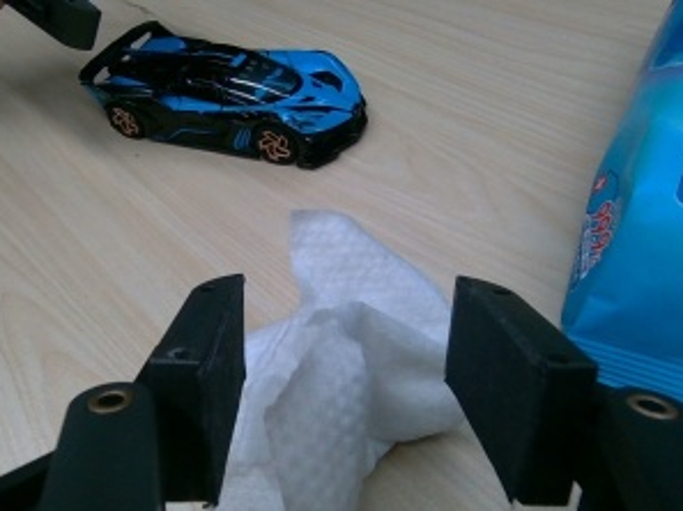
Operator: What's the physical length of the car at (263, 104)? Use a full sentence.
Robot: The longest measurement of the car at (263, 104) is around 155 millimetres.
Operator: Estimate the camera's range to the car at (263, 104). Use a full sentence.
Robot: The car at (263, 104) has a depth from the camera of 240 millimetres.
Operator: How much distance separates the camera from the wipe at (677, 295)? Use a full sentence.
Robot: The depth of the wipe at (677, 295) is 123 millimetres.
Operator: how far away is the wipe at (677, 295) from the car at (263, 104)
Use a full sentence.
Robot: The direct distance between the car at (263, 104) and the wipe at (677, 295) works out to 183 millimetres.
